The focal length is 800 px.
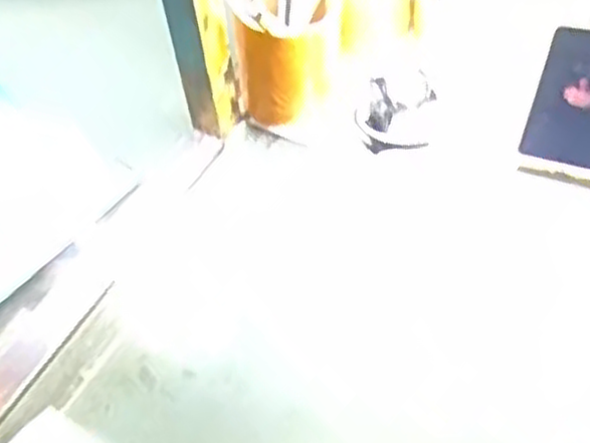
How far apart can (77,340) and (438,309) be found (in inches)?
10.33

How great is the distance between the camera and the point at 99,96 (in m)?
1.196

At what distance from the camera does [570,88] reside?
0.655m

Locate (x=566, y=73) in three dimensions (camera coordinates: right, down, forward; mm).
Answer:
(222, -121, 660)

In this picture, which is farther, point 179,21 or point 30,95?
point 30,95

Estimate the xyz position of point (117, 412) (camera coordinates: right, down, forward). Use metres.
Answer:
(-0.116, 0.125, 0.526)

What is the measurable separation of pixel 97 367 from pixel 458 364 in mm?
257

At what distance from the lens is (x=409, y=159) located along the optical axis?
2.121ft

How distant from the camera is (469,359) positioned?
58.7 cm

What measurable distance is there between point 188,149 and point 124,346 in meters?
0.186

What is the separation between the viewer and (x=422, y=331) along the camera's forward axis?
1.957ft

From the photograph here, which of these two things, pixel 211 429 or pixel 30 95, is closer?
pixel 211 429

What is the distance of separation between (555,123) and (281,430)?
1.054 feet

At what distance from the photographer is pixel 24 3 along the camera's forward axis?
1.101 m

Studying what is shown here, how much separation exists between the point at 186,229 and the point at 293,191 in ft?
0.304

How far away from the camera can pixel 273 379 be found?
0.561m

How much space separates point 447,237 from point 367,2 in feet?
0.687

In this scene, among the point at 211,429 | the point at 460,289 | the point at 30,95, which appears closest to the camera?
the point at 211,429

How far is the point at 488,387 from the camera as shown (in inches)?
22.93

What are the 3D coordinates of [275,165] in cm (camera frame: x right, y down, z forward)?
(-1.6, -4.6, 66.1)

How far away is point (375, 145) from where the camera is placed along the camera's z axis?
645 millimetres

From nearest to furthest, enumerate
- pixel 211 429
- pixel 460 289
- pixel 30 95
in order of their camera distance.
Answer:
pixel 211 429 < pixel 460 289 < pixel 30 95

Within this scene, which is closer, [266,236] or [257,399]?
[257,399]
